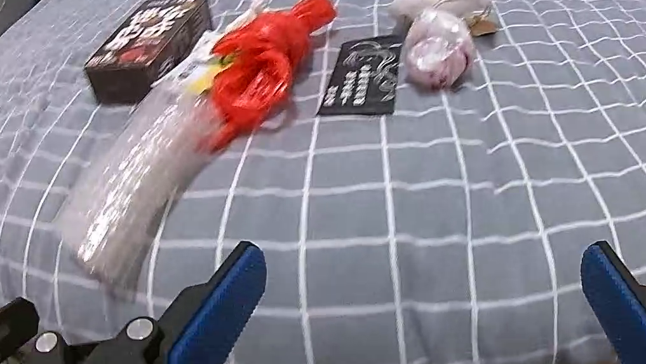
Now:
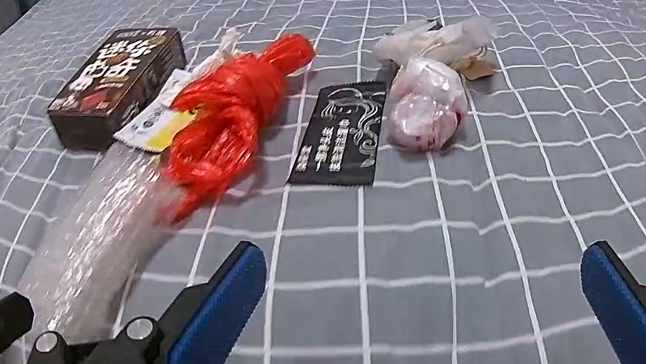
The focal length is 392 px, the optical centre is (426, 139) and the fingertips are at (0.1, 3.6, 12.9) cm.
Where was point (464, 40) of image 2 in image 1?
out of view
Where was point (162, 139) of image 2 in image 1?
[198, 85]
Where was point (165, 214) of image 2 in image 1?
[205, 142]
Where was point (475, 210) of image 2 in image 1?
[483, 135]
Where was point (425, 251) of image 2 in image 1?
[441, 161]
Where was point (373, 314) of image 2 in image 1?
[398, 211]
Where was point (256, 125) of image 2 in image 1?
[289, 66]
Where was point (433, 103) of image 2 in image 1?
[445, 43]
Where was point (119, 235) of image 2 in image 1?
[159, 164]
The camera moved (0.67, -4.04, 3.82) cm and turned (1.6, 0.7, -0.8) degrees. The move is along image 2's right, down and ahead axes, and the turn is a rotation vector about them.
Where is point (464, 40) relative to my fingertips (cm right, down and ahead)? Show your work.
In image 1: out of view, so can't triangulate
Depth by eye ≈ 29.7 cm
Right of the camera ≈ 2.9 cm
Down from the camera ≈ -7.7 cm
Offset = (right, down, depth) − fingertips = (2.9, -7.7, 29.7) − (0.1, 3.6, 12.9) = (2.8, -11.3, 16.8) cm
Between the fingers? no
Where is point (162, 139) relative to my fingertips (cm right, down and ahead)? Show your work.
In image 1: (198, 85)
Lens distortion: too large to triangulate
Depth by eye ≈ 26.3 cm
Right of the camera ≈ -21.2 cm
Down from the camera ≈ 0.0 cm
Offset = (right, down, depth) − fingertips = (-21.2, 0.0, 26.3) − (0.1, 3.6, 12.9) = (-21.3, -3.6, 13.4) cm
Between the fingers? no
